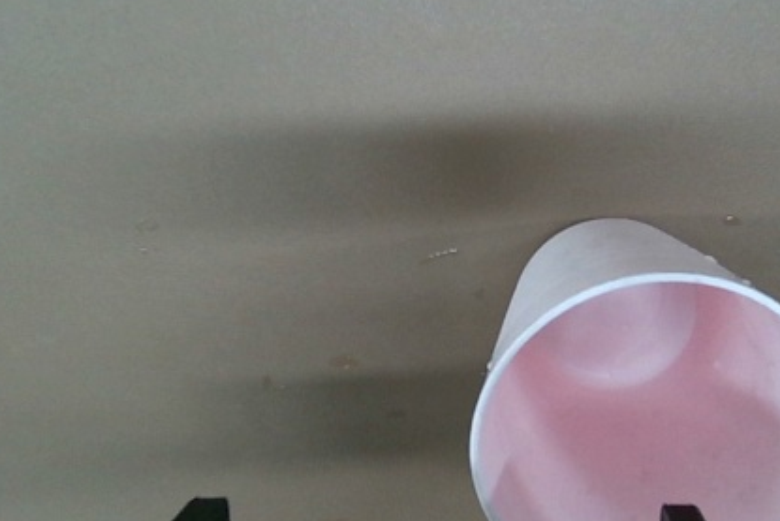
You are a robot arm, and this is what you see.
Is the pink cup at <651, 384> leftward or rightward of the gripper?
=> Confirmed: right.
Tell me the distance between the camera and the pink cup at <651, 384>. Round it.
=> The camera is 0.23 metres from the pink cup at <651, 384>.
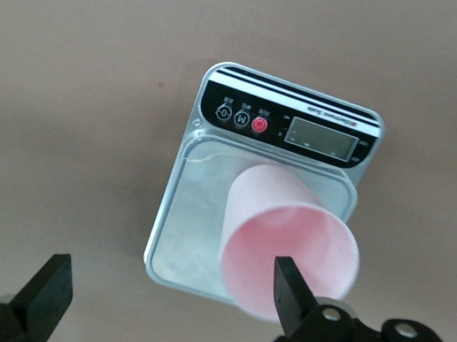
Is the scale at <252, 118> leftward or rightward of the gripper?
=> Confirmed: right.
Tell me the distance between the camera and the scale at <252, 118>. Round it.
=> The camera is 0.26 metres from the scale at <252, 118>.
